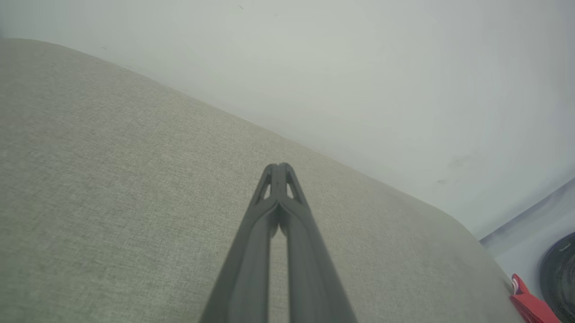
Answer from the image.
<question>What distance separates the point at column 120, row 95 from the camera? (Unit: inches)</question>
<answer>Maybe 11.6 in.</answer>
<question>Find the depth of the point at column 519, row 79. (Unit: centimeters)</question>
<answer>Looks like 58.7 cm.</answer>
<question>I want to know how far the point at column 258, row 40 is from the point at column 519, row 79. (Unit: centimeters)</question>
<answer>73.0 cm</answer>
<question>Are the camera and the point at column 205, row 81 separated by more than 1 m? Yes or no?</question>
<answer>No</answer>
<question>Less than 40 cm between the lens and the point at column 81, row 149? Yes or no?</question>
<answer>Yes</answer>
